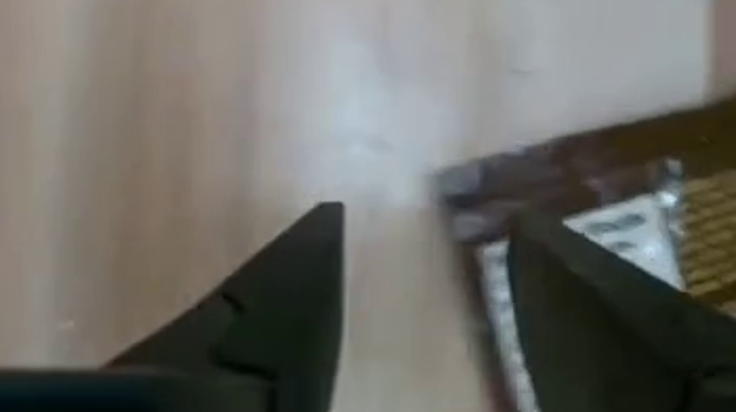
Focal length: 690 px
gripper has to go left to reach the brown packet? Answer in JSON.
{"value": false}

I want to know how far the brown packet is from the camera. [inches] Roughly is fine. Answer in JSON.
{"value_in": 6}

